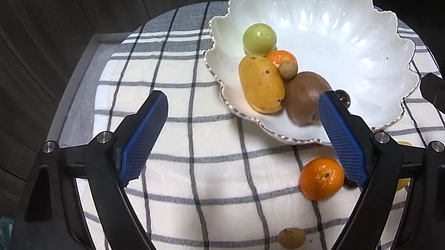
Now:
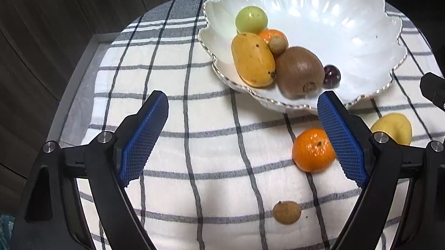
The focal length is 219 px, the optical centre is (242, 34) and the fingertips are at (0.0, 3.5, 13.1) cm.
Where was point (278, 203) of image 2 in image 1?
[283, 230]
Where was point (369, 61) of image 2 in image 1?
[379, 85]
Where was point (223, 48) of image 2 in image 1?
[229, 70]
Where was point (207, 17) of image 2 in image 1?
[214, 35]
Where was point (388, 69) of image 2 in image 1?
[400, 97]
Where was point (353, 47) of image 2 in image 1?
[363, 68]
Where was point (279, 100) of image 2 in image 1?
[288, 128]
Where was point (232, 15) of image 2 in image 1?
[239, 32]
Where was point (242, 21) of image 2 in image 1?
[249, 40]
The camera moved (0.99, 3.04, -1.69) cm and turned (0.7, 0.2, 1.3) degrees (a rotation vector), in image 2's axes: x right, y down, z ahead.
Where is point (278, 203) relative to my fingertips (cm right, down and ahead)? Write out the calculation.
In image 1: (283, 230)
Lens distortion: too large to triangulate
Depth ~ 16.0 cm
Right of the camera ~ 3.4 cm
Down from the camera ~ 16.0 cm
From the fingertips = (right, down, depth) - fingertips = (3.4, 16.0, 16.0) - (0.0, 3.5, 13.1) = (3.4, 12.5, 2.9) cm
Would closing now pinch that exact spot? no
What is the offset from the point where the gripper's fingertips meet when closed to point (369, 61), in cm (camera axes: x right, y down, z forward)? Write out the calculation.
In image 1: (379, 85)
Lens distortion: too large to triangulate
Depth ~ 27.3 cm
Right of the camera ~ 18.0 cm
Down from the camera ~ 3.9 cm
From the fingertips = (right, down, depth) - fingertips = (18.0, 3.9, 27.3) - (0.0, 3.5, 13.1) = (18.0, 0.4, 14.2) cm
Would closing now pinch that exact spot? no
